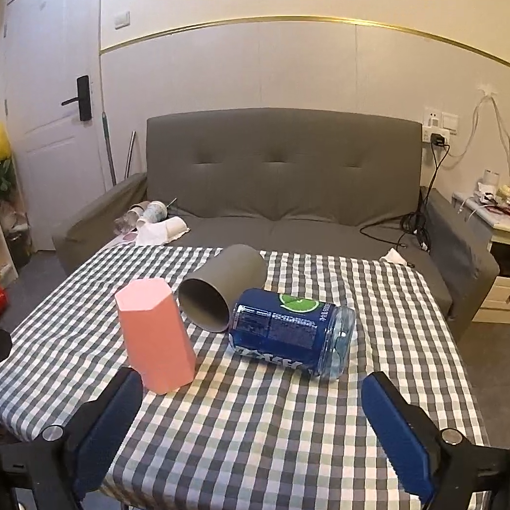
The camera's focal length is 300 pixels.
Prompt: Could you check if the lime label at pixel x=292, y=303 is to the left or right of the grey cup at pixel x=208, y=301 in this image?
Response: right

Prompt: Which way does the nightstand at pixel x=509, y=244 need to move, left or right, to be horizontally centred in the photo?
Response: left

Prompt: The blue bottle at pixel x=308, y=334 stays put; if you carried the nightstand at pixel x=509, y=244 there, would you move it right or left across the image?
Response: left

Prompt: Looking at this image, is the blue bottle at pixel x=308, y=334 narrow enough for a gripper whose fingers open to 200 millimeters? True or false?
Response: true

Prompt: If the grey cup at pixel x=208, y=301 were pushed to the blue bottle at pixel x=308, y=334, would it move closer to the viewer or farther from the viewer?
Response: closer

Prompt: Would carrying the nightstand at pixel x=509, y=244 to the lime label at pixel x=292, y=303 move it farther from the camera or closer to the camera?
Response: closer

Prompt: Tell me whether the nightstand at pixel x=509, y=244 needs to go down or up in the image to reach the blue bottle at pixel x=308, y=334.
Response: down

